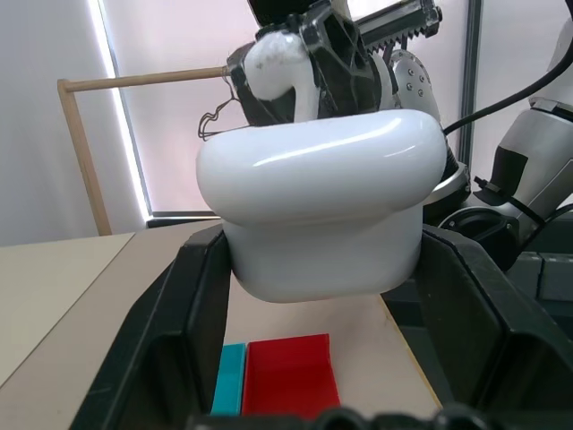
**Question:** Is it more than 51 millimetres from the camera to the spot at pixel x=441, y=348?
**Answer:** Yes

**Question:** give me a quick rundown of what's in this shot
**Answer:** A gripper with black fingers is holding a glossy white rounded case above a light tabletop. Red and teal trays sit on the table below it. Behind are a wooden rack, robot arm hardware and pale, bright panels.

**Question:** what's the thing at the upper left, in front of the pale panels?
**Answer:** It's a wooden rack with a horizontal bar.

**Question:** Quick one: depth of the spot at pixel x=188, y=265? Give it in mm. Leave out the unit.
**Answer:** 76

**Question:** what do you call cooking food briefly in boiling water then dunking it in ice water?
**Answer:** Blanching

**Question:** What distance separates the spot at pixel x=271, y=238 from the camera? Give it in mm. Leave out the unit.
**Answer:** 86

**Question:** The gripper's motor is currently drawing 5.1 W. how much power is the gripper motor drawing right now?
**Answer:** 5.1 W

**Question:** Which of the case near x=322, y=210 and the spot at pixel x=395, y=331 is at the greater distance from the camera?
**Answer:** spot at pixel x=395, y=331

